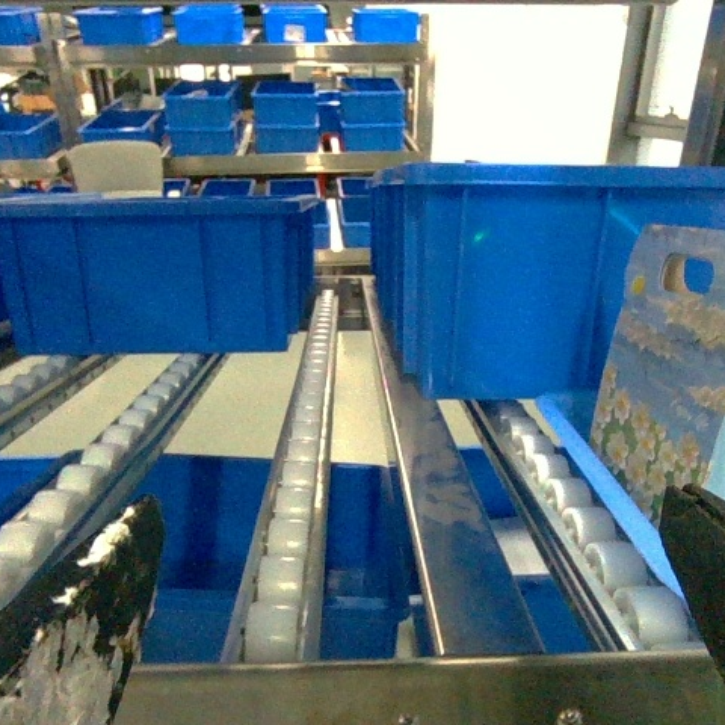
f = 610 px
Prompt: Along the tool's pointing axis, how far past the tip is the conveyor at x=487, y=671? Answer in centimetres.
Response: 5.3 centimetres

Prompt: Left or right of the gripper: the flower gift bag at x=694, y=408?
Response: right

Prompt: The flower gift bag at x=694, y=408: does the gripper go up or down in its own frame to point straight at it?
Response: down

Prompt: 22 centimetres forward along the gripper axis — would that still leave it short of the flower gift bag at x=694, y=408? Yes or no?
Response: no

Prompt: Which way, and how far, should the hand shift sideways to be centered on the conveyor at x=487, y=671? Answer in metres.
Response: 0.034 metres to the right

